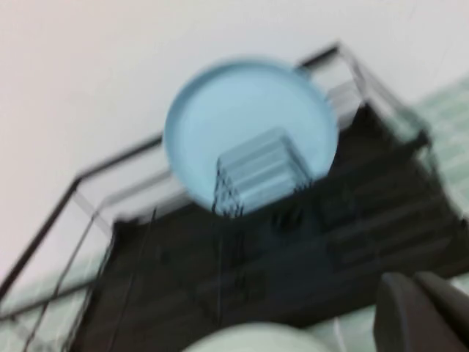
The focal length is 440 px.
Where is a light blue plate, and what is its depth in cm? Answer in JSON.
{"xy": [249, 124], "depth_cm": 50.7}
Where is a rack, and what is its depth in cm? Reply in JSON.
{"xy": [241, 271], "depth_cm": 47.0}
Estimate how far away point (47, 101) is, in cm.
62.2
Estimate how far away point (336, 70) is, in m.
0.581
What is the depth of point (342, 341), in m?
0.368
